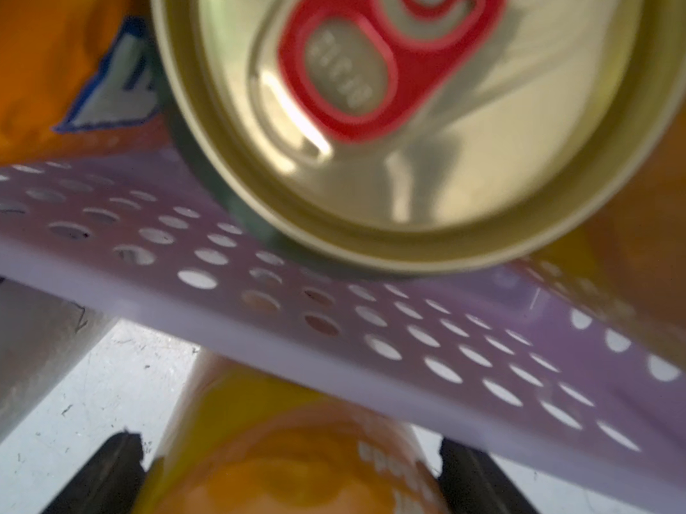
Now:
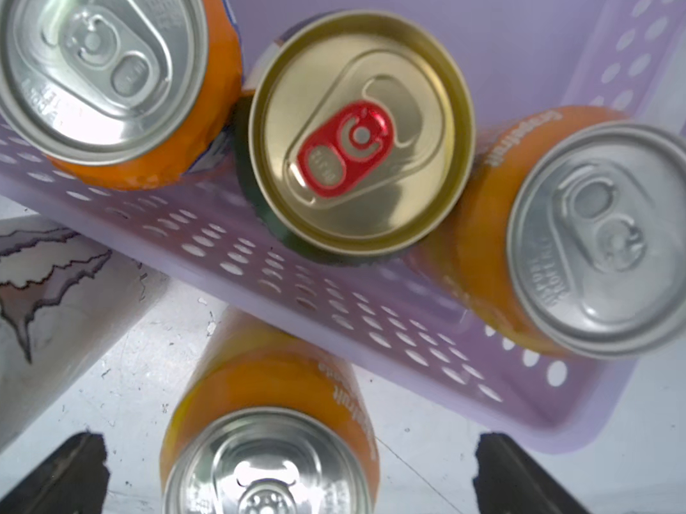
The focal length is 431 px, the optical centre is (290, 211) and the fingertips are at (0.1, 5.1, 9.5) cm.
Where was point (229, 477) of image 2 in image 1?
out of view
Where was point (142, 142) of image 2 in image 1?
out of view
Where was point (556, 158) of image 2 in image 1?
out of view
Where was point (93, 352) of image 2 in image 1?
out of view
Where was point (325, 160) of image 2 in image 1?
[346, 54]
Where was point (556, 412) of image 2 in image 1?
out of view
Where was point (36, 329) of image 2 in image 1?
out of view
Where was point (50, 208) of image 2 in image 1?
out of view
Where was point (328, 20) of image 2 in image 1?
out of view
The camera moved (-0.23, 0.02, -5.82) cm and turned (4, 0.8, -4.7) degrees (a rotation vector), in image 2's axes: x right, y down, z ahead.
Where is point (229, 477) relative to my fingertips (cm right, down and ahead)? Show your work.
Same point in image 1: out of view, so can't triangulate
Depth ≈ 11.2 cm
Right of the camera ≈ -1.6 cm
Down from the camera ≈ 6.5 cm
From the fingertips = (right, down, depth) − fingertips = (-1.6, 6.5, 11.2) − (0.1, 5.1, 9.5) = (-1.7, 1.4, 1.7) cm
Between the fingers? no
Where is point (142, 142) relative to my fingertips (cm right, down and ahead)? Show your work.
Same point in image 1: out of view, so can't triangulate
Depth ≈ 10.2 cm
Right of the camera = (x − centre x) × depth ÷ focal length = (142 − 290) × 10.2 ÷ 431 = -3.5 cm
Down from the camera = (y − centre y) × depth ÷ focal length = (142 − 211) × 10.2 ÷ 431 = -1.6 cm
From the fingertips = (right, down, depth) − fingertips = (-3.5, -1.6, 10.2) − (0.1, 5.1, 9.5) = (-3.6, -6.7, 0.7) cm
Between the fingers? no
